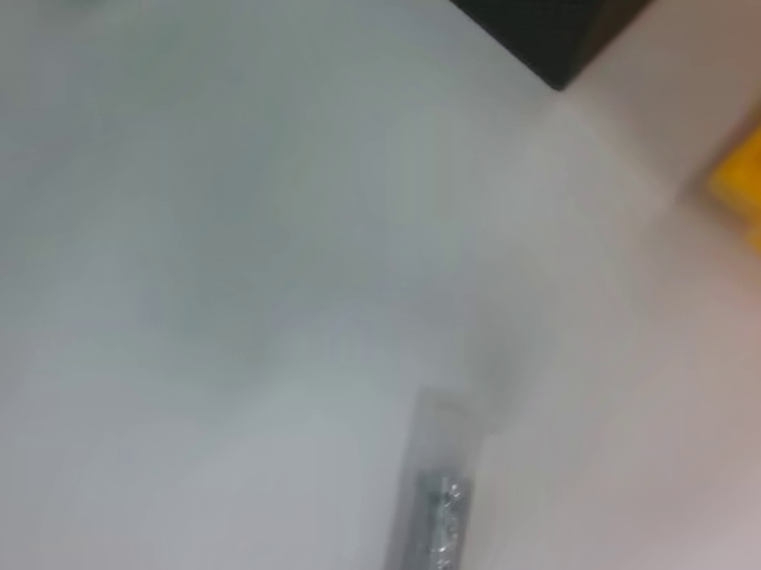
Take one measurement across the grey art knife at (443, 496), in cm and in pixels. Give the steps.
Actual size ≈ 1.9 cm
Endpoints: (399, 488), (471, 502)
Size in pixels = √((471 − 399)² + (502 − 488)²) = 73 px
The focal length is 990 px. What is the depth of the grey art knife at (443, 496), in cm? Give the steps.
Depth = focal length × actual size / size in pixels = 990 × 1.9 / 73 = 25.8 cm
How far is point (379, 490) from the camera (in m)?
0.27
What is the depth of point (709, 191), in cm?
26.6
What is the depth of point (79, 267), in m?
0.29
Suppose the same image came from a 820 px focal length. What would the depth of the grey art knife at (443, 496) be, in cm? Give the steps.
Depth = focal length × actual size / size in pixels = 820 × 1.9 / 73 = 21.3 cm
